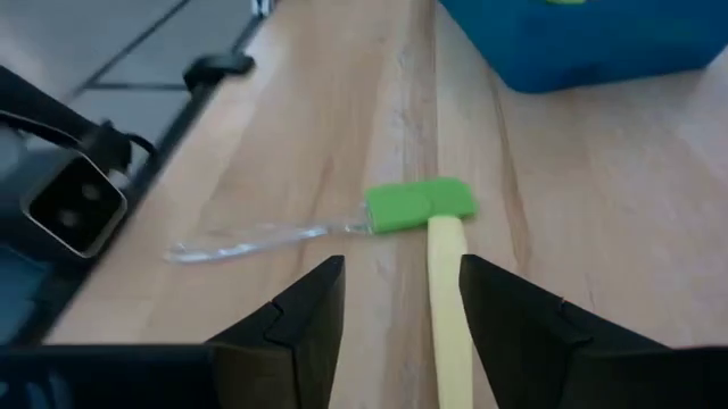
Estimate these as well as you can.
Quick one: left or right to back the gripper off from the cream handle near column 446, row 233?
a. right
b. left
b. left
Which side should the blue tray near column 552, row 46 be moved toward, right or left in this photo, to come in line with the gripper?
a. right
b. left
b. left
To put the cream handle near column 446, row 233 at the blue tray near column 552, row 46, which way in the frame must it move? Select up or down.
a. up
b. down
a. up
